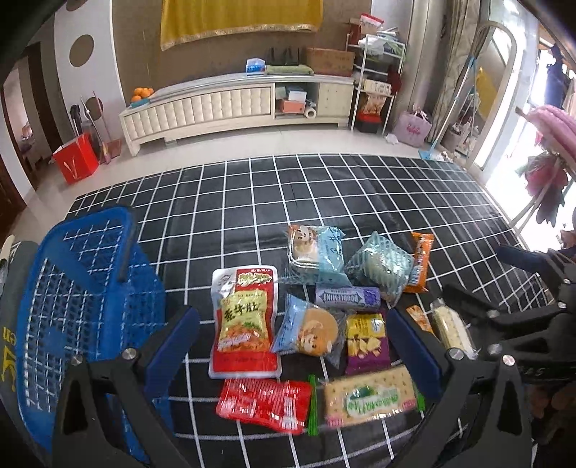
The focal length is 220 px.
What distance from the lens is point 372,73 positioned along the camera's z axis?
3.822 ft

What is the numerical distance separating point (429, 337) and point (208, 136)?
1.709 metres

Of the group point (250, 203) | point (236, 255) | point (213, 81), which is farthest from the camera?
point (213, 81)

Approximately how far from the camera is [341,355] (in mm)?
218

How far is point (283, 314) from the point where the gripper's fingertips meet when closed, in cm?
12.9

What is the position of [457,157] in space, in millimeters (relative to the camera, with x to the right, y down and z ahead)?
(1535, -785, 1509)

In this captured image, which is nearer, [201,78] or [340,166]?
[340,166]

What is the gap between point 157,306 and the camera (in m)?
0.231

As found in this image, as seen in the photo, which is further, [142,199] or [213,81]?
[213,81]

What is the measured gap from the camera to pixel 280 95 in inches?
51.64

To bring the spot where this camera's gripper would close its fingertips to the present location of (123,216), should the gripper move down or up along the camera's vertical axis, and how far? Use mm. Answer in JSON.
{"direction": "up", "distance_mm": 59}

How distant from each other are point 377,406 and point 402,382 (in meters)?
0.041

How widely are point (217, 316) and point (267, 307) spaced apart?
0.060 meters

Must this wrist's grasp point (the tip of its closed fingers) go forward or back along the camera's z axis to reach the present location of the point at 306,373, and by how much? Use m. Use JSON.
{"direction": "forward", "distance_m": 0.076}

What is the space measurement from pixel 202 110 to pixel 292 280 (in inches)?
58.14

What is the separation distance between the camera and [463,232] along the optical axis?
0.344 m

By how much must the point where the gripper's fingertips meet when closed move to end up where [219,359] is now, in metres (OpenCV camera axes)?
(-0.075, 0.087, 0.067)

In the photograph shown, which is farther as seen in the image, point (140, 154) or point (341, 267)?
point (140, 154)

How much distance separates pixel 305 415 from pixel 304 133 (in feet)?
5.208

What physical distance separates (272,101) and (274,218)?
1.345m

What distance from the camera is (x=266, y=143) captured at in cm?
133.5

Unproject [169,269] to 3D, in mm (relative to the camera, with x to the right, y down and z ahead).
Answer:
(-172, 39, 275)

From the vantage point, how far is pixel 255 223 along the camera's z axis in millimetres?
332

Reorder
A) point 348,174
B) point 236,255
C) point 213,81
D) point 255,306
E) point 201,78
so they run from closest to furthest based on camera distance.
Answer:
1. point 255,306
2. point 236,255
3. point 348,174
4. point 213,81
5. point 201,78

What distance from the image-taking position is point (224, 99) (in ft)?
3.971

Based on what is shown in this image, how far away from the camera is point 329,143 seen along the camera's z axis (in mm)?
1374

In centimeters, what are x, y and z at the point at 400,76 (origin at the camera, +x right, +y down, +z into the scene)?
(81.1, -122.7, 114.9)
